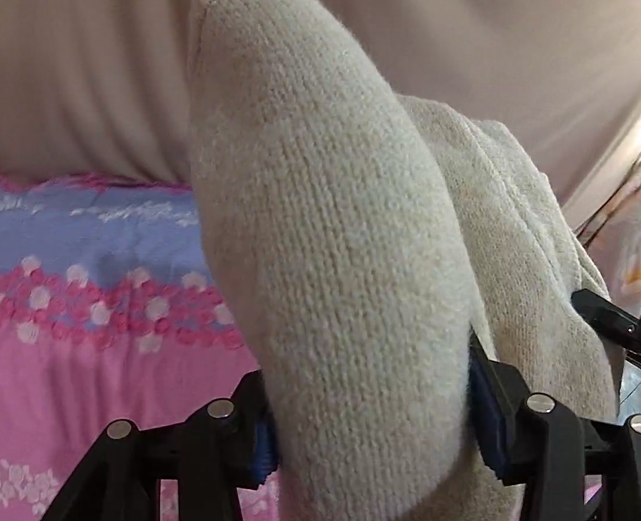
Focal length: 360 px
Q1. Looking at this photo, is the point at (x=82, y=162) or the point at (x=259, y=13) farther from where the picture was taken?
A1. The point at (x=82, y=162).

Q2. Looking at this photo, is the point at (x=556, y=430) or the point at (x=527, y=52) farther from where the picture was taken?
A2. The point at (x=527, y=52).

Q3. Looking at this photo, is the point at (x=360, y=484) or the point at (x=596, y=58) farther from where the picture was taken?
A3. The point at (x=596, y=58).

Q4. Would you say the point at (x=199, y=290) sits under 71 cm away from the camera?
A4. Yes.

Q5. Judging from the image, how far is the point at (x=556, y=430) from the point at (x=82, y=162) (cm)?
A5. 73.1 cm.

Q6. The point at (x=259, y=13) is how far from the point at (x=596, y=58) (cm)?
A6. 66.3 cm.

